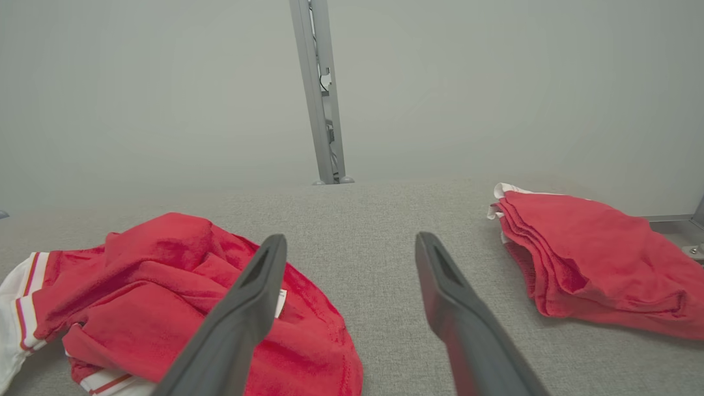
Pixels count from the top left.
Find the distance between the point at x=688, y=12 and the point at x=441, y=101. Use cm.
About 50.6 cm apart.

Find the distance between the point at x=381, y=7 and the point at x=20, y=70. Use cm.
About 83.4 cm apart.

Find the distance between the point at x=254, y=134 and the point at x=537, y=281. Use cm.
About 68.7 cm apart.

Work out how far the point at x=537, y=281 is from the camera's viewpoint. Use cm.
I'd say 25.2 cm.

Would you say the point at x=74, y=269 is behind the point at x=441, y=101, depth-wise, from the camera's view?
No.

